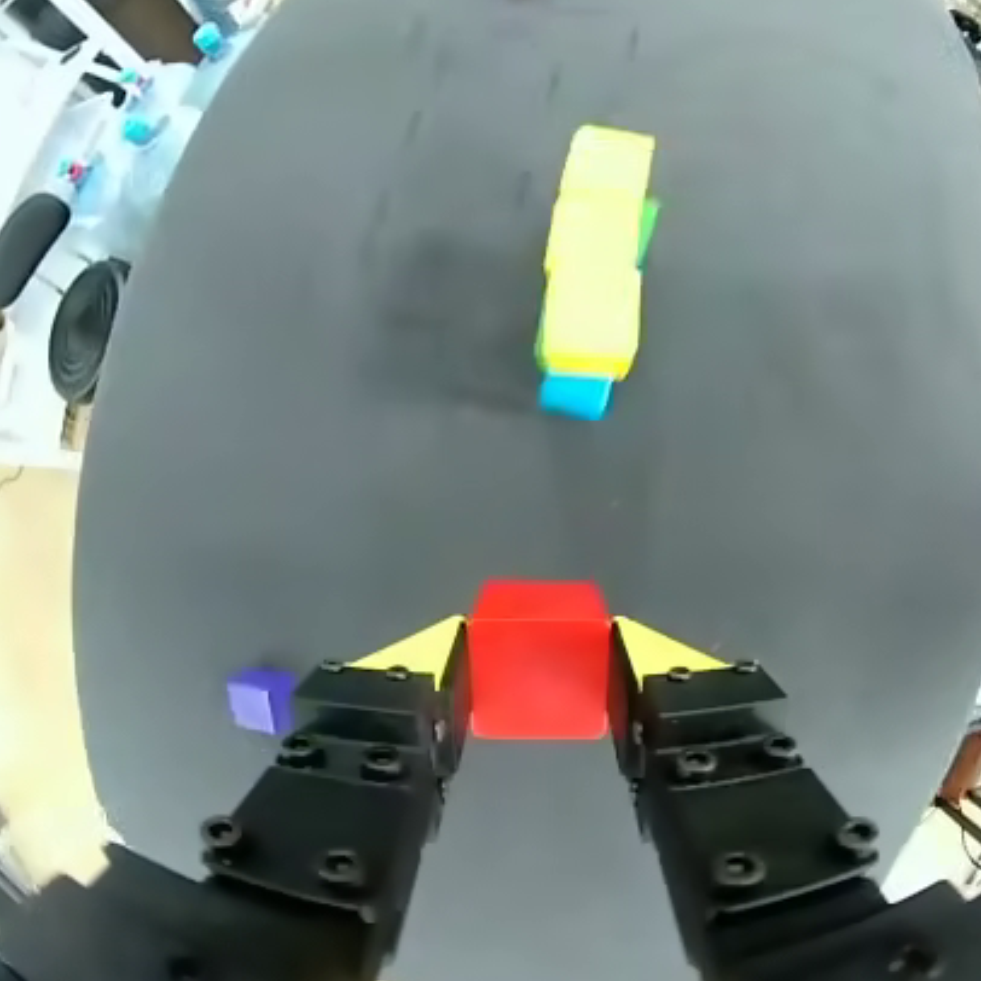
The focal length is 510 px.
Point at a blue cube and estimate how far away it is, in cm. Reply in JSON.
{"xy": [564, 395], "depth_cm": 23.1}
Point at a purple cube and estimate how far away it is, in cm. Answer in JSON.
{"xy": [257, 692], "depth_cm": 22.3}
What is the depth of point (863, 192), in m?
0.257
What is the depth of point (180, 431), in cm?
27.1
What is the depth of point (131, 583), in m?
0.263
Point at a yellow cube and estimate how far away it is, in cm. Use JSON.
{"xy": [590, 329], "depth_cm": 16.9}
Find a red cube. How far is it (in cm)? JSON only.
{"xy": [537, 631], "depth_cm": 9.9}
